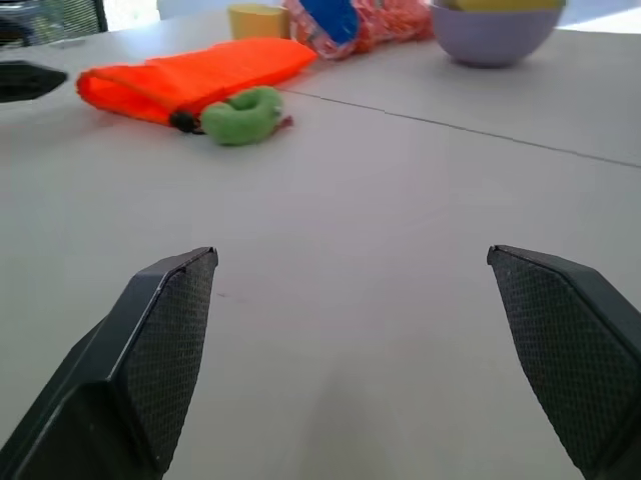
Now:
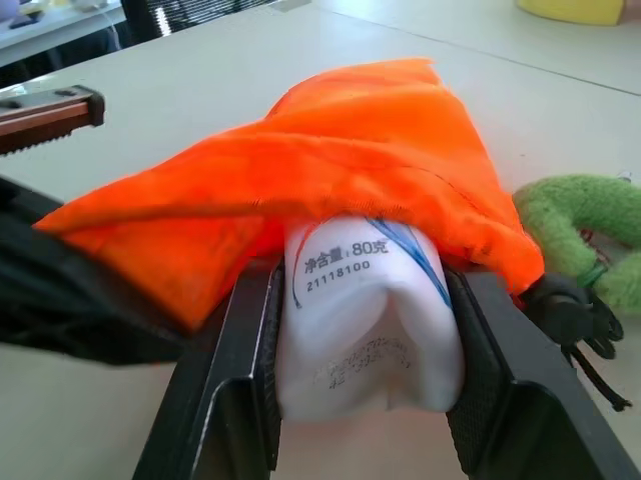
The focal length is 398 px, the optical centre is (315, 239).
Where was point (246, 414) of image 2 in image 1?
on the gripper
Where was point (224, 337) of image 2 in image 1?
on the gripper
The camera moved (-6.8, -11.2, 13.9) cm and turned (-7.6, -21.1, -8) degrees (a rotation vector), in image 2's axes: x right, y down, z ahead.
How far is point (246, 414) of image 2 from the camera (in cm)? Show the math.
In image 1: it moves with the camera, so can't triangulate
Depth by eye ≈ 6.0 cm
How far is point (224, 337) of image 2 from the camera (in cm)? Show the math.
In image 1: it moves with the camera, so can't triangulate
Depth by eye ≈ 6.3 cm
